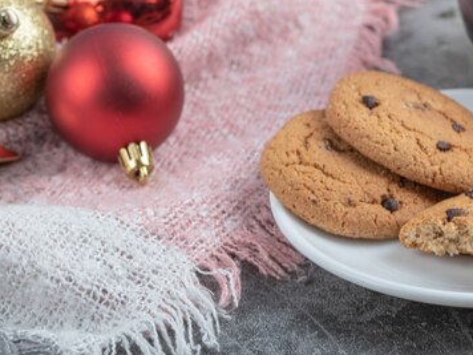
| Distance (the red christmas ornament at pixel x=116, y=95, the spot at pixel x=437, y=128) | 13.2 cm |
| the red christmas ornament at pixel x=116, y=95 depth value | 71.3 cm |
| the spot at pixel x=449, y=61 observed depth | 80.1 cm |
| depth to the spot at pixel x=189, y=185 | 71.3 cm |
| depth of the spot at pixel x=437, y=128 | 67.3 cm |
